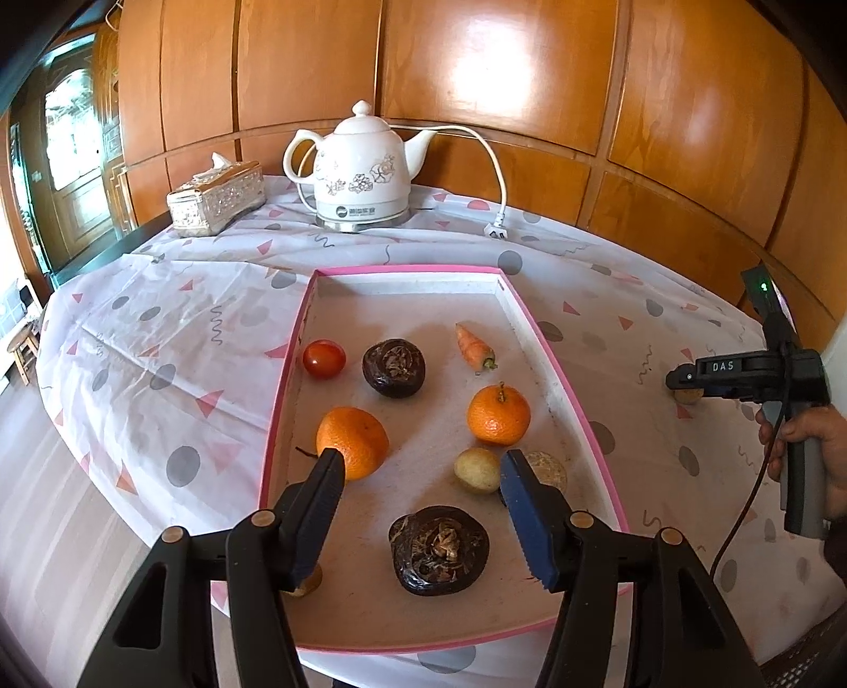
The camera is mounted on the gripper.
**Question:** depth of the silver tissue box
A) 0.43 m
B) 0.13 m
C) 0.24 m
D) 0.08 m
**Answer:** A)

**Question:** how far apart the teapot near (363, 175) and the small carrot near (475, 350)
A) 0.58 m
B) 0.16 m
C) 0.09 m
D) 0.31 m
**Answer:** D)

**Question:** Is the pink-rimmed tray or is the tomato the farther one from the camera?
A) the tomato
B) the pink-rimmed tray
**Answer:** A)

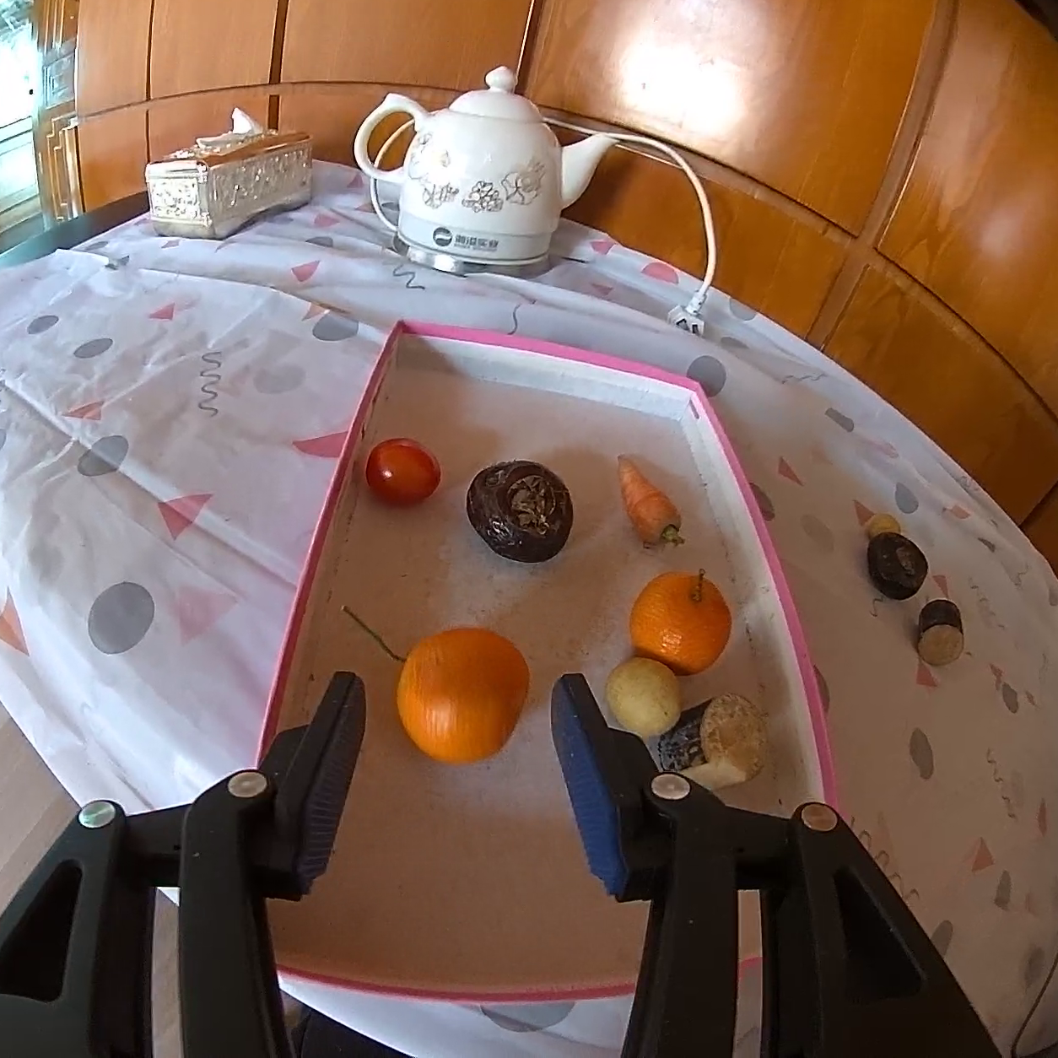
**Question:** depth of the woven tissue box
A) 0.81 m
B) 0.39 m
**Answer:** B)

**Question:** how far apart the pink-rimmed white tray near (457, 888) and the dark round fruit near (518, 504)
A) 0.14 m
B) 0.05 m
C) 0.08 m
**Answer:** A)

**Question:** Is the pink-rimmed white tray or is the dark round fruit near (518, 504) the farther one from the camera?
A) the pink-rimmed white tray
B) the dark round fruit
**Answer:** B)

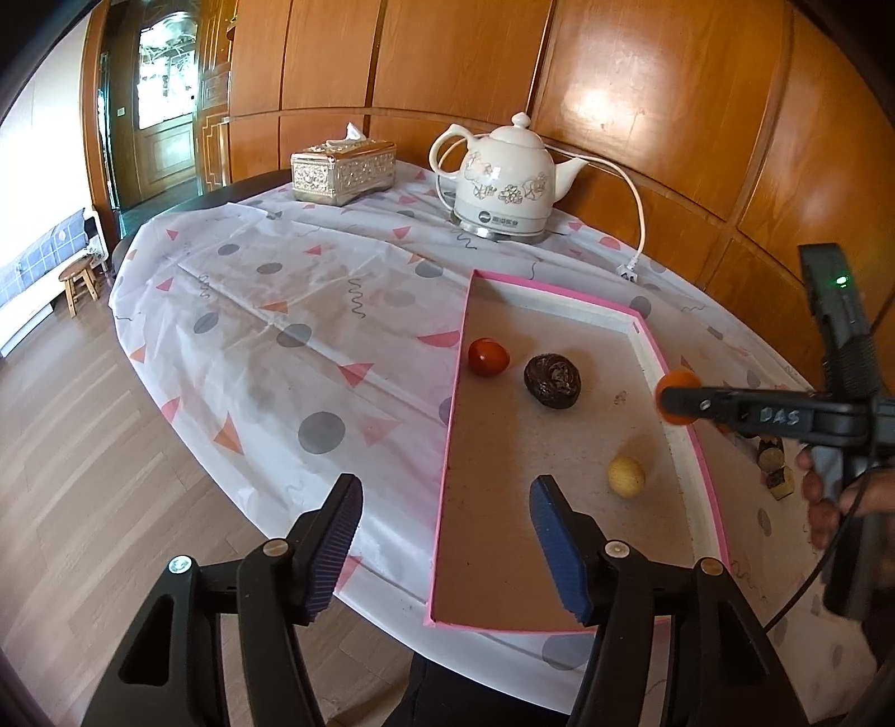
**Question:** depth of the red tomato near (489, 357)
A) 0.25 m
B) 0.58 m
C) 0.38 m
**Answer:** A)

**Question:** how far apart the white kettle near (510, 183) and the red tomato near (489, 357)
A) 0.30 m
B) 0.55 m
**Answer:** A)

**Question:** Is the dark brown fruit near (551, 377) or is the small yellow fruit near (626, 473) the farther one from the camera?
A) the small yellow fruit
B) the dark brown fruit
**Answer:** B)

